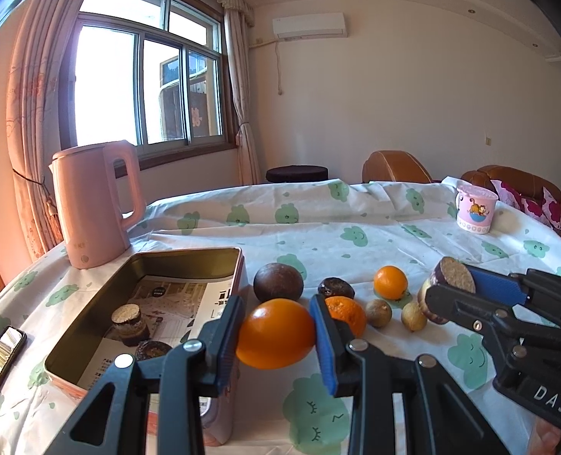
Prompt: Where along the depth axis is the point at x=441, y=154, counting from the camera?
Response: Around 82.8in

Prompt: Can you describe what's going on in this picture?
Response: A black and blue gripper holds an orange over a table with a leaf-patterned cloth, where there are several round fruits, a rectangular box with items inside and a pink pitcher, while another gripper on the right holds a dark and pale round object.

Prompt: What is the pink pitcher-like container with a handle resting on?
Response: It is resting on the table covered with a leaf-patterned cloth.

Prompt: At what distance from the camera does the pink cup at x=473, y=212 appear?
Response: Around 14.0in

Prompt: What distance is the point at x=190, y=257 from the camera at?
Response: Around 10.4in

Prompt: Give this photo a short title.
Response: Robot gripper holding an orange

